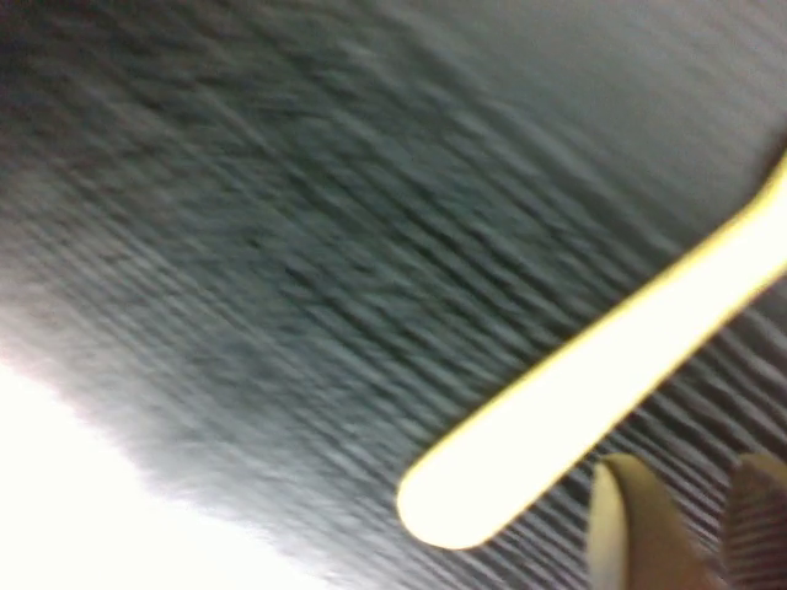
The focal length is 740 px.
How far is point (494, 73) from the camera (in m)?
0.170
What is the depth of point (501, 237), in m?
0.175
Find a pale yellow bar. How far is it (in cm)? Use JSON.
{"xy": [514, 448], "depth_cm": 17.6}
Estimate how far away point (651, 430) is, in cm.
18.0
